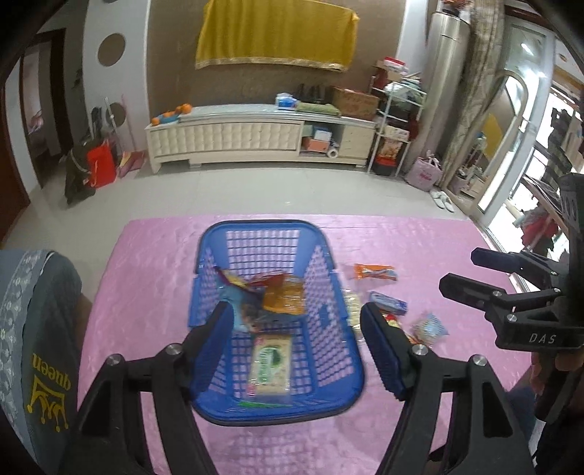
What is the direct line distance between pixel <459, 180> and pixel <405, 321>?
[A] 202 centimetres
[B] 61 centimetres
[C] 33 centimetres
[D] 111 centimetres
[A] 202 centimetres
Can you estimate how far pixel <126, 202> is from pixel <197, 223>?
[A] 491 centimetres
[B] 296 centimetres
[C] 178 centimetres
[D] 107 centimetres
[D] 107 centimetres
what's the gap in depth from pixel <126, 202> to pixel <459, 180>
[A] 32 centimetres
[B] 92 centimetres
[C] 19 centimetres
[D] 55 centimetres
[D] 55 centimetres
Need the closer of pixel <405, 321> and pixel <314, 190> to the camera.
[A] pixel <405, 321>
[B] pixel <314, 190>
[A] pixel <405, 321>
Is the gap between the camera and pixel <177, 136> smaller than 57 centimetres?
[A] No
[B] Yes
[A] No
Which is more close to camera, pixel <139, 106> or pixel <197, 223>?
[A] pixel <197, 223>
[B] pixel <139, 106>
[A] pixel <197, 223>
